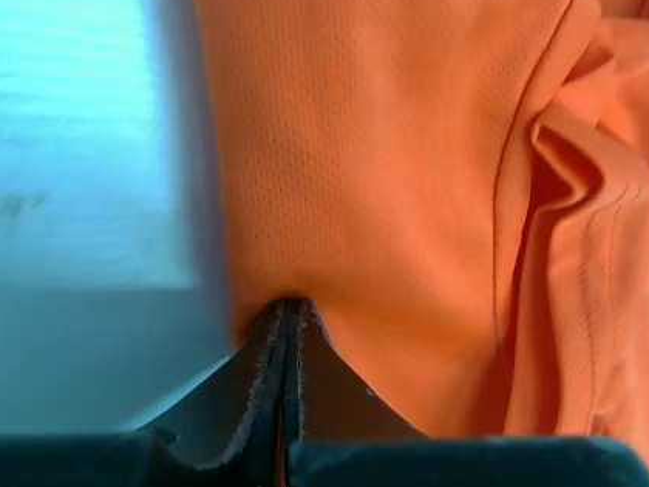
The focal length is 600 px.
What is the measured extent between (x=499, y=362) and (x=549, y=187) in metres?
0.056

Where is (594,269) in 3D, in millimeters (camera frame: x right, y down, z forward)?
(85, 8, 189)

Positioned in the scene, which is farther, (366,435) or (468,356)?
(468,356)

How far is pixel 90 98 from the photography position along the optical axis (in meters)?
0.110

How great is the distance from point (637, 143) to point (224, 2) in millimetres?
154

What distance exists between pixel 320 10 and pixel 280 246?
0.169 feet

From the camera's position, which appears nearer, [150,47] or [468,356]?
[150,47]

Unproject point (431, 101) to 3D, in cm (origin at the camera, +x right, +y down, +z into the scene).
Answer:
(2.7, -3.6, 14.9)

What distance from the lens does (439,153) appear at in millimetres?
156

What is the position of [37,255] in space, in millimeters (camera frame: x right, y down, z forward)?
(-53, 2, 112)

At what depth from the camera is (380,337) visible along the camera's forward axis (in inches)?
6.38

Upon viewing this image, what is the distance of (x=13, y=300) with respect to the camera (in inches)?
4.41

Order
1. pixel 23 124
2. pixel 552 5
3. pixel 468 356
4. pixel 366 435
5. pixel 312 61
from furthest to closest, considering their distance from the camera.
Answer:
pixel 468 356 → pixel 552 5 → pixel 312 61 → pixel 23 124 → pixel 366 435

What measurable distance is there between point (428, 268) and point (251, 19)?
7.7 centimetres

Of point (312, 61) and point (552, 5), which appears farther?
point (552, 5)

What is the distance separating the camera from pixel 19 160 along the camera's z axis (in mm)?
106

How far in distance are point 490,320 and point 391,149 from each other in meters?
0.066

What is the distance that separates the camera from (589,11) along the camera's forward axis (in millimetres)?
165

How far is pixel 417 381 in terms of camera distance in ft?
0.573

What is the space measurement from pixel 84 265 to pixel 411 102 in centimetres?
8.2

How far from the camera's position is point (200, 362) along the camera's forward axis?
0.140 m

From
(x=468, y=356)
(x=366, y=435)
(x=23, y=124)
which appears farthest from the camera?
(x=468, y=356)

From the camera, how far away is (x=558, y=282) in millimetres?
184
